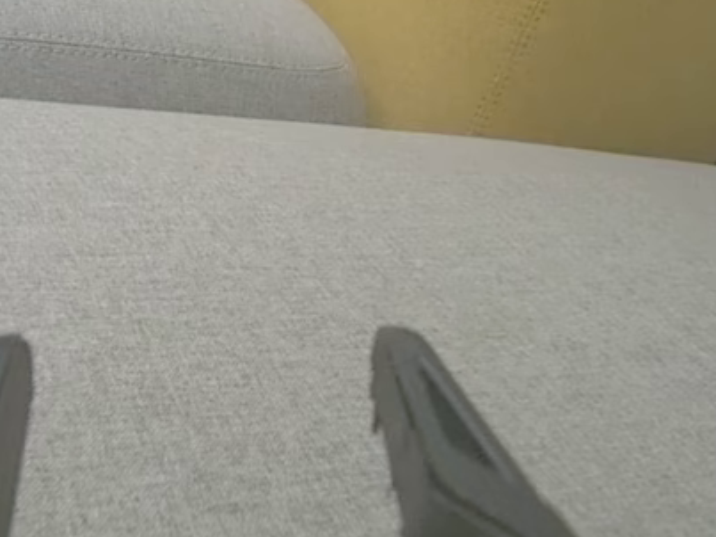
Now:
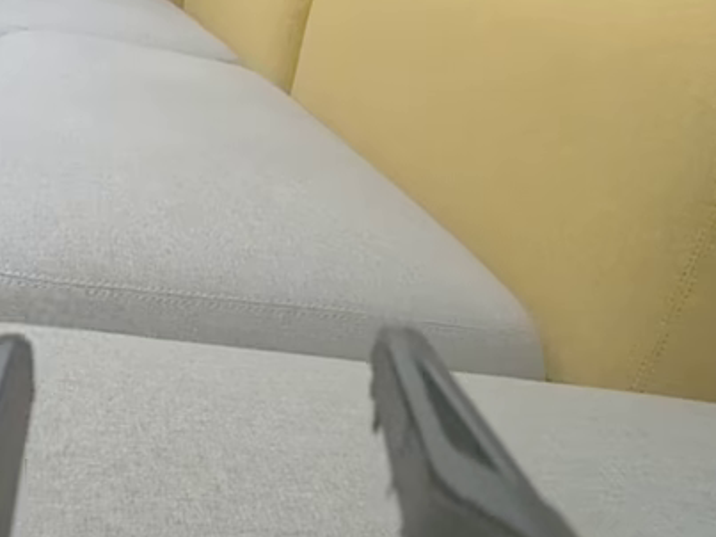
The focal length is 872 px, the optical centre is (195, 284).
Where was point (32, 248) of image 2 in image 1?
out of view
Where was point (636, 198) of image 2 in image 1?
out of view
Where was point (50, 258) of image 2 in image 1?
out of view
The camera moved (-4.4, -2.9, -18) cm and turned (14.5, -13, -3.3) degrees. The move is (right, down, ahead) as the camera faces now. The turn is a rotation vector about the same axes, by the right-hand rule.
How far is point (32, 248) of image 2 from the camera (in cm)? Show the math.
Same point in image 1: out of view, so can't triangulate
Estimated depth ≈ 68.4 cm
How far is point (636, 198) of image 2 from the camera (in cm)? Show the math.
Same point in image 1: out of view, so can't triangulate
Estimated depth ≈ 75.3 cm
